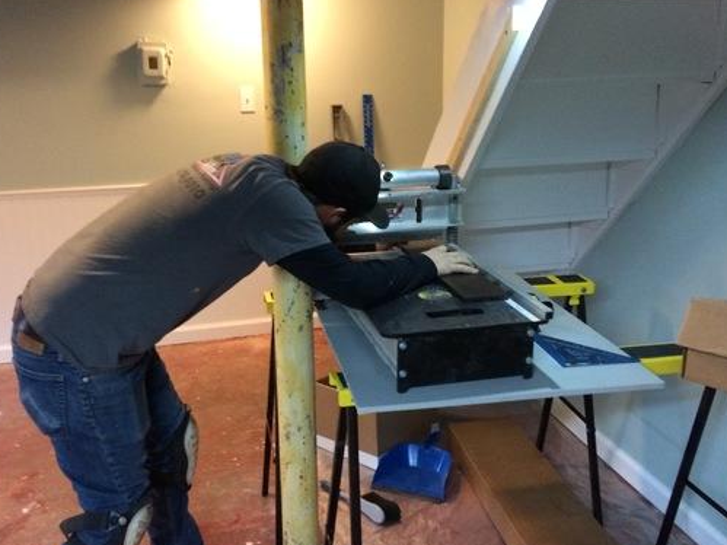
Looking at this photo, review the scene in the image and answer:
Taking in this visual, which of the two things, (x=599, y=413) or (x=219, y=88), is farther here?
(x=219, y=88)

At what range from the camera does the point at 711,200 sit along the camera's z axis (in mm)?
2081

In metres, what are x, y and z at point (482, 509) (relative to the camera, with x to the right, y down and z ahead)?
(0.39, 0.76, 2.39)

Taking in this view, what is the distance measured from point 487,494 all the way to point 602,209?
0.98 metres

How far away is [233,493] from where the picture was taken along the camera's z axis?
2510mm

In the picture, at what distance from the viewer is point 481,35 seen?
1.95 m

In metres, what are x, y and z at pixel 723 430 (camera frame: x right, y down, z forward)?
(1.02, 0.45, 2.09)

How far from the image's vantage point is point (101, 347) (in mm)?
1571

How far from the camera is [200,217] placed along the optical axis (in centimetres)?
152

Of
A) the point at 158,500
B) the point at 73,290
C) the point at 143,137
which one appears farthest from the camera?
the point at 143,137

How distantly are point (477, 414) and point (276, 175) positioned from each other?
5.29ft

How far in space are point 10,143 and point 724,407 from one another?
309 cm

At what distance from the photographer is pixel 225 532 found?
7.61ft

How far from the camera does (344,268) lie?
4.91 ft

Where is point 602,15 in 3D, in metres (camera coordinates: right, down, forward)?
(0.58, -0.63, 1.78)

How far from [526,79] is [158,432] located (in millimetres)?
1307

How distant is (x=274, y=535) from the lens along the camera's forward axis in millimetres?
2274

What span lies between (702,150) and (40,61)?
2.78 metres

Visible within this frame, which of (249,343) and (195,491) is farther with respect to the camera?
(249,343)

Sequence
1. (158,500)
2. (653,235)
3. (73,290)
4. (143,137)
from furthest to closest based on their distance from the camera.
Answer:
1. (143,137)
2. (653,235)
3. (158,500)
4. (73,290)

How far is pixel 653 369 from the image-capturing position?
1610 mm

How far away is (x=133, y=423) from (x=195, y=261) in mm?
406

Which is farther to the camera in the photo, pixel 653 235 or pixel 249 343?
pixel 249 343
